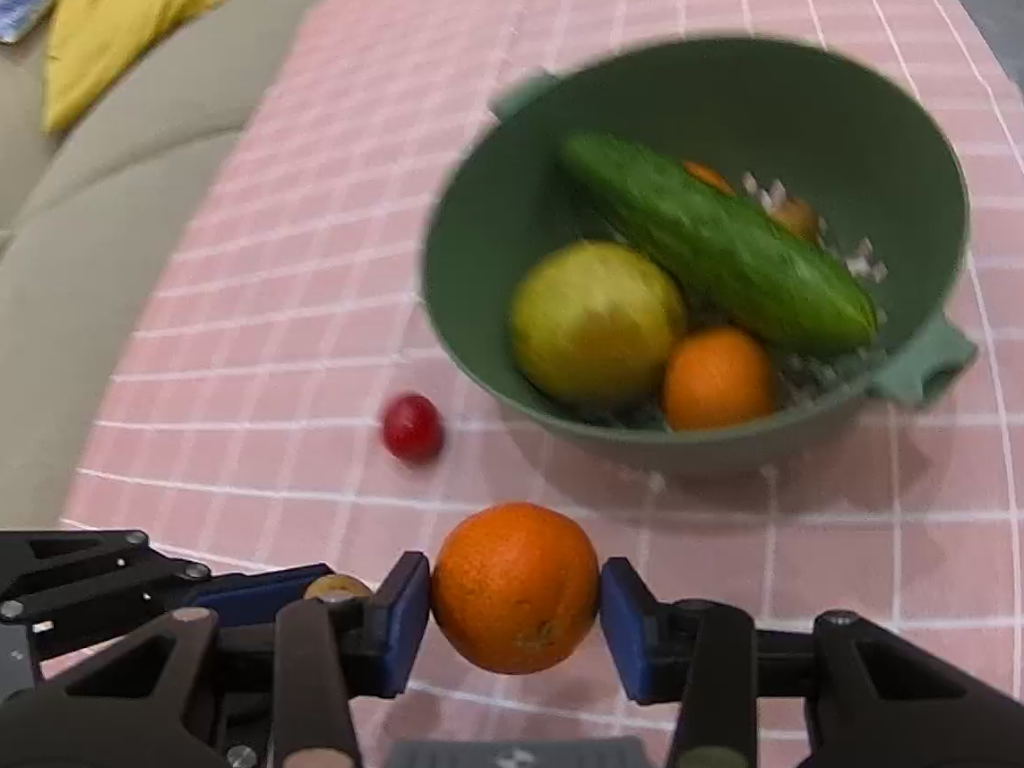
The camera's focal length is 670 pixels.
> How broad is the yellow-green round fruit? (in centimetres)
6.4 cm.
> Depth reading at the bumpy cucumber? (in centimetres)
21.2 cm.
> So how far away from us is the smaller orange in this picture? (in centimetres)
21.4 cm.
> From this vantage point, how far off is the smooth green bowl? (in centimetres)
20.3 cm.
